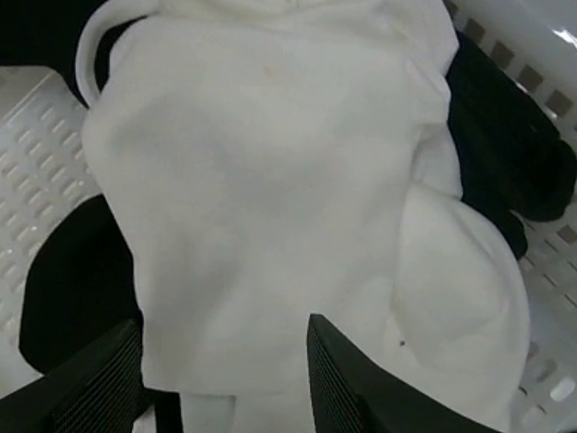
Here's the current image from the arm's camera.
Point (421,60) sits 15.6 centimetres from the camera.
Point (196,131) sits 14.8 centimetres from the camera.
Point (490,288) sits 18.1 centimetres from the camera.
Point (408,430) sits 7.8 centimetres from the camera.
